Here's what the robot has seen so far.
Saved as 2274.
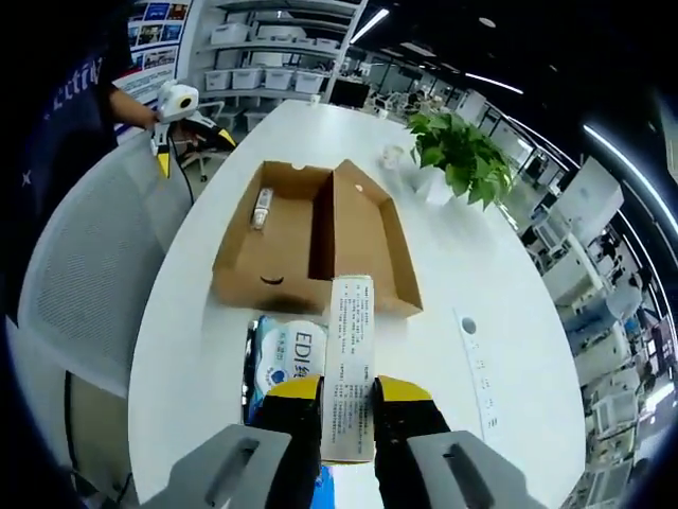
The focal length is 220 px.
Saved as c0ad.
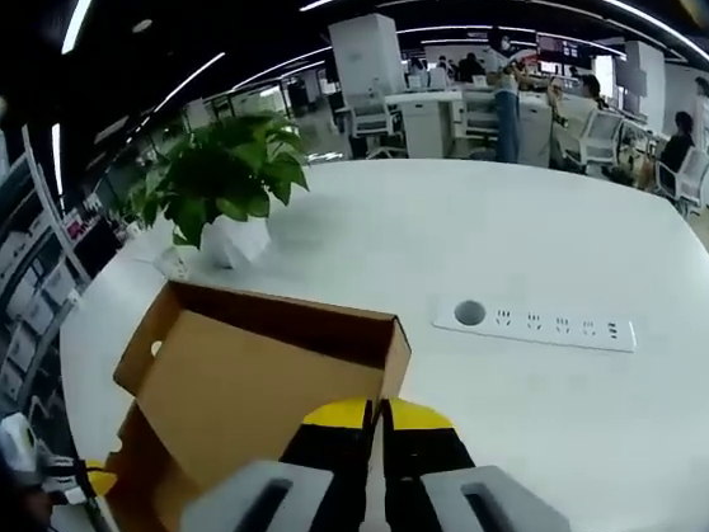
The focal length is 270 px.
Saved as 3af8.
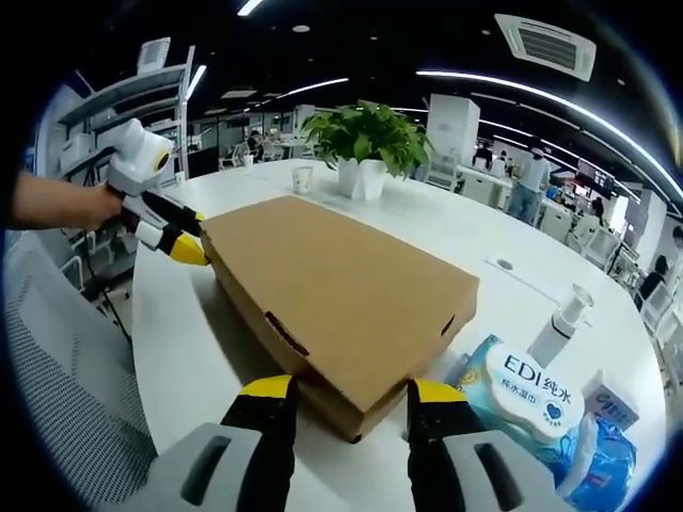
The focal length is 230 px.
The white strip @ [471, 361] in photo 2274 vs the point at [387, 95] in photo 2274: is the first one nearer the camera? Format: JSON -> {"result": true}
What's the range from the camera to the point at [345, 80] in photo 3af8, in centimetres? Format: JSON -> {"result_cm": 380.6}
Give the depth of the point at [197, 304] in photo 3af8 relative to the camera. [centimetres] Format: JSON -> {"result_cm": 24.5}
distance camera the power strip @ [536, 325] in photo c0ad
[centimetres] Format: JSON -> {"result_cm": 27.5}
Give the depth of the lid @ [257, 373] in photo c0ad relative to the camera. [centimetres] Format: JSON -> {"result_cm": 18.1}
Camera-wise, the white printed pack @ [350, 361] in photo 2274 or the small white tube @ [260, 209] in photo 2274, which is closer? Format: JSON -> {"result": "white printed pack"}
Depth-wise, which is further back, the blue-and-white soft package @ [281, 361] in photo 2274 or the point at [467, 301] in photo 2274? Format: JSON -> {"result": "point at [467, 301] in photo 2274"}
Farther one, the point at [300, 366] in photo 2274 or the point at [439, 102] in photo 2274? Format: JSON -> {"result": "point at [439, 102] in photo 2274"}
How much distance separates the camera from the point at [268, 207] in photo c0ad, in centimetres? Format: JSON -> {"result_cm": 47.8}
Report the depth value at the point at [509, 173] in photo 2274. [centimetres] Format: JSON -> {"result_cm": 47.7}
